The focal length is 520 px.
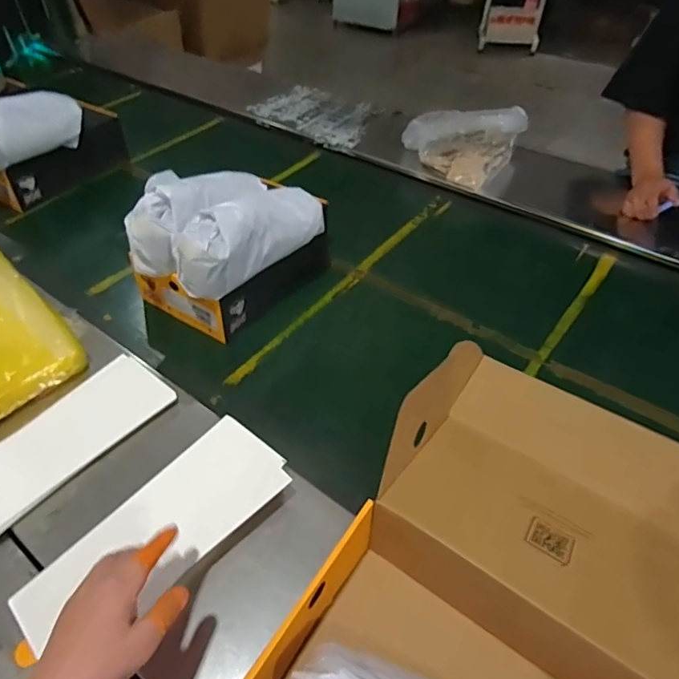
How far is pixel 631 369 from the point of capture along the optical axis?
129.3 centimetres

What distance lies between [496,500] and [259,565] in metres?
0.290

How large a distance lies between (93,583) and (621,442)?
23.65 inches

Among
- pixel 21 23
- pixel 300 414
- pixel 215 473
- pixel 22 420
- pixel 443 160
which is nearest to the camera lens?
pixel 215 473

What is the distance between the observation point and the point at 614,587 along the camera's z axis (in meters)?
0.505

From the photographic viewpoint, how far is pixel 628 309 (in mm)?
1276

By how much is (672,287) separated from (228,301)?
994 millimetres

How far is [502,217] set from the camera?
56.75 inches

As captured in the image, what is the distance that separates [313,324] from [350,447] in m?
0.223

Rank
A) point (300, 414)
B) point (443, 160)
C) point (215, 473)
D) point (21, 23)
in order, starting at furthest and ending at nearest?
1. point (21, 23)
2. point (443, 160)
3. point (300, 414)
4. point (215, 473)

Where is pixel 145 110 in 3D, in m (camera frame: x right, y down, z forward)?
(-0.663, -0.779, 1.696)

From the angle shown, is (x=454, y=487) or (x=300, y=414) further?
(x=300, y=414)

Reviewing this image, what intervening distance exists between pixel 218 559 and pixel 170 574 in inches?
2.66

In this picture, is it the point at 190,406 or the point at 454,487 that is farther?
the point at 190,406

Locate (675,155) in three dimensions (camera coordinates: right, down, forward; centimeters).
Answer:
(72.3, -40.4, 120.3)

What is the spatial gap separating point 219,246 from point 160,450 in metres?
0.293

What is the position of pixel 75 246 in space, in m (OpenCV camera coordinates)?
(-0.620, -0.219, 1.159)

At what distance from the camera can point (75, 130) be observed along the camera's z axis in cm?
113.2

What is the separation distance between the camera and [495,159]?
1.234 metres

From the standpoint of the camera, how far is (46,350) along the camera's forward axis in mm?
718

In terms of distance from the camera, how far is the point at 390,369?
0.907 metres

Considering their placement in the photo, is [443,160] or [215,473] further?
[443,160]

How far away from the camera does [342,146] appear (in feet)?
4.394
